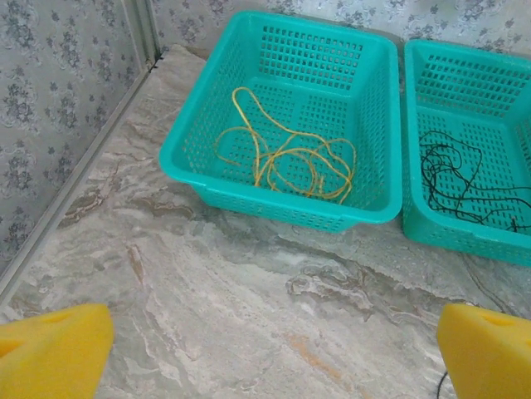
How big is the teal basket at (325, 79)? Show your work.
True size ≈ 26.2 cm
Edge pixels: (188, 98), (400, 142)
Size in pixels = √((400 - 188)² + (142 - 98)²) = 217 px
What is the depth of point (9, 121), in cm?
37.8
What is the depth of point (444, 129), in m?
0.559
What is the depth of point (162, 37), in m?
0.628
